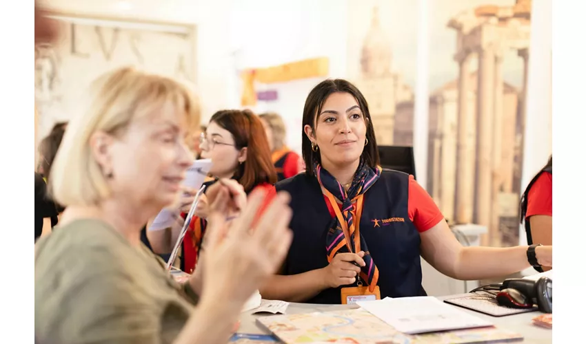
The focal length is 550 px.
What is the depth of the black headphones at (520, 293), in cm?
124.4
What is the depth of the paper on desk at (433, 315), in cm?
113.9
